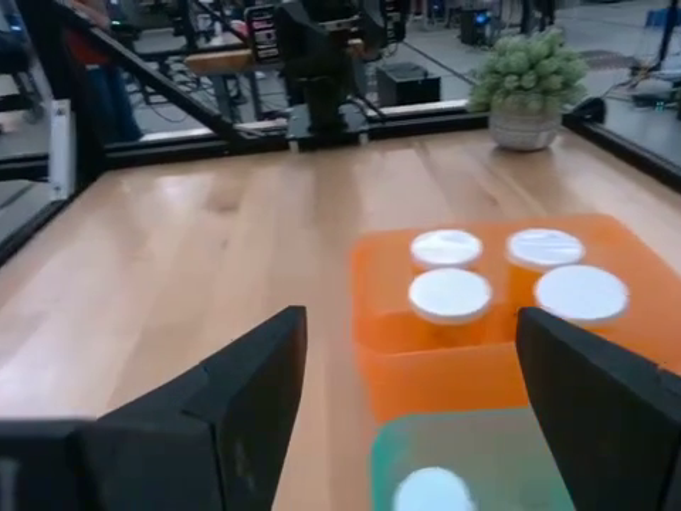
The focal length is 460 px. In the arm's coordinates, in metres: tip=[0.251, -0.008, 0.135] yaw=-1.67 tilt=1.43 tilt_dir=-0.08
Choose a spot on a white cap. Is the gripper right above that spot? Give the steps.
White cap: pixel (449, 291)
Spot straight below the gripper: below the picture
Gap right in the picture ~ 0.027 m
Gap up in the picture ~ 0.129 m
Picture right, in the arm's axes = (cos(yaw), sin(yaw)) = (cos(-1.67), sin(-1.67)) = (-0.099, -0.995)
Picture up, in the arm's axes = (-sin(yaw), cos(yaw)) = (0.995, -0.099)
Move = gap right * picture right + gap up * picture up = 0.027 * (-0.099, -0.995) + 0.129 * (0.995, -0.099) = (0.126, -0.040) m
New position = tip + move = (0.251, -0.008) + (0.126, -0.040) = (0.377, -0.048) m
Distance to move = sqrt(0.126**2 + (-0.040)**2) = 0.132 m
Lined up (within 0.02 m)? 0.132 >= 0.02, so no
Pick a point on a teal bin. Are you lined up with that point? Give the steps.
Teal bin: pixel (484, 444)
Spot straight below the gripper: below the picture
Gap right in the picture ~ 0.028 m
Gap up in the picture ~ 0.036 m
Picture right, in the arm's axes = (cos(yaw), sin(yaw)) = (cos(-1.67), sin(-1.67)) = (-0.099, -0.995)
Picture up, in the arm's axes = (-sin(yaw), cos(yaw)) = (0.995, -0.099)
Move = gap right * picture right + gap up * picture up = 0.028 * (-0.099, -0.995) + 0.036 * (0.995, -0.099) = (0.033, -0.031) m
New position = tip + move = (0.251, -0.008) + (0.033, -0.031) = (0.284, -0.039) m
Distance to move = sqrt(0.033**2 + (-0.031)**2) = 0.045 m
Lined up (within 0.02 m)? 0.045 >= 0.02, so no
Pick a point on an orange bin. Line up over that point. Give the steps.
Orange bin: pixel (427, 378)
Spot straight below the gripper: below the picture
Gap right in the picture ~ 0.010 m
Gap up in the picture ~ 0.081 m
Picture right, in the arm's axes = (cos(yaw), sin(yaw)) = (cos(-1.67), sin(-1.67)) = (-0.099, -0.995)
Picture up, in the arm's axes = (-sin(yaw), cos(yaw)) = (0.995, -0.099)
Move = gap right * picture right + gap up * picture up = 0.010 * (-0.099, -0.995) + 0.081 * (0.995, -0.099) = (0.080, -0.018) m
New position = tip + move = (0.251, -0.008) + (0.080, -0.018) = (0.331, -0.026) m
Distance to move = sqrt(0.080**2 + (-0.018)**2) = 0.082 m
Already lined up (within 0.02 m)? 0.082 >= 0.02, so no
